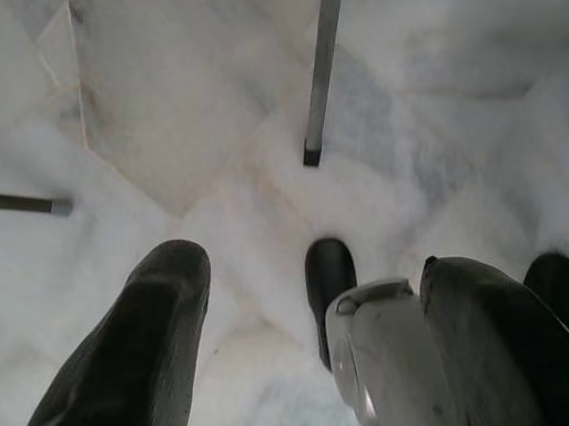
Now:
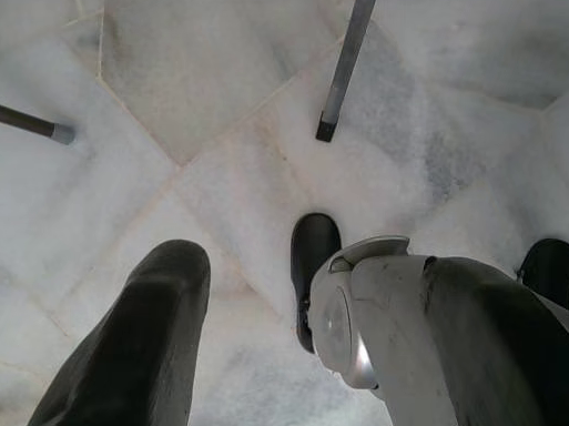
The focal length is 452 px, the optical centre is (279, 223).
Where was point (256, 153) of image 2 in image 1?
[250, 192]
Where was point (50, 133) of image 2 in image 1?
[49, 209]
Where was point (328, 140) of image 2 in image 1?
[316, 166]
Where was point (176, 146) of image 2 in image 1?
[172, 199]
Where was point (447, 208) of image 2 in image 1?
[444, 211]
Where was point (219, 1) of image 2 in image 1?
[187, 53]
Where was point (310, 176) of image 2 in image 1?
[305, 205]
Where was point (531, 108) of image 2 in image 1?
[508, 100]
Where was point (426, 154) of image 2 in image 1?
[414, 164]
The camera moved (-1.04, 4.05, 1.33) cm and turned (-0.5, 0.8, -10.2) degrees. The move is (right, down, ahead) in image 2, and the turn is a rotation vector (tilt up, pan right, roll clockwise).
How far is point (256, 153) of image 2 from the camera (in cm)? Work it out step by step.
In image 1: (250, 192)
Lens distortion: small
Corrected for the turn = (250, 192) rotated by (0.5, -0.8, 10.2) degrees = (250, 183)
Shift in y = 183 - 153 = 30 px
Pixels from centre = 183 - 223 = -40 px
Depth = (focal length * move down - pixels from centre * move ahead) / shift = (452 * 4.05 - (-40) * 1.33) / 30 = (1830.6 - (-53.2)) / 30 = 1883.8 / 30 = 62.8 cm
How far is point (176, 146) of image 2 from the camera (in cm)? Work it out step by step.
In image 1: (172, 199)
Lens distortion: small
Corrected for the turn = (172, 199) rotated by (0.5, -0.8, 10.2) degrees = (172, 176)
Shift in y = 176 - 146 = 30 px
Pixels from centre = 176 - 223 = -47 px
Depth = (focal length * move down - pixels from centre * move ahead) / shift = (452 * 4.05 - (-47) * 1.33) / 30 = (1830.6 - (-62.51)) / 30 = 1893.11 / 30 = 63.1 cm
